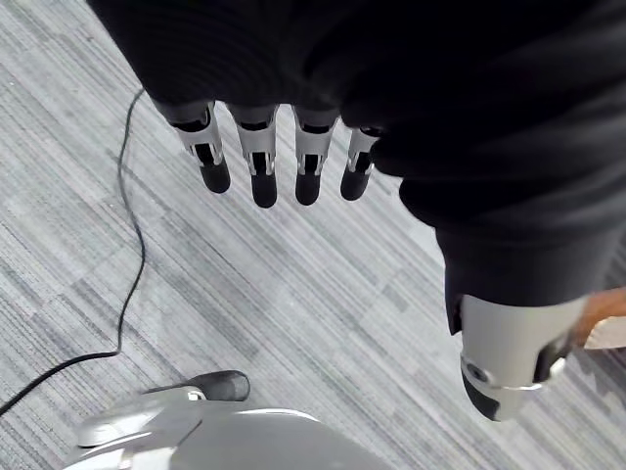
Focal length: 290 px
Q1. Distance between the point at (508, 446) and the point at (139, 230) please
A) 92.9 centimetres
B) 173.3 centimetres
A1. A

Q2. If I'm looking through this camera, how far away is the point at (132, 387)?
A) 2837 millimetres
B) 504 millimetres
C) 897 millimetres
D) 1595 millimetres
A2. B

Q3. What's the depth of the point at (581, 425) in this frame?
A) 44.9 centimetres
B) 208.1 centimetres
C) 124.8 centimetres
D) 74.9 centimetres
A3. D

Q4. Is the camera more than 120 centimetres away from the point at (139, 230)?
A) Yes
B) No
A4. B

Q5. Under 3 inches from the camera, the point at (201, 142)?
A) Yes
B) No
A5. B

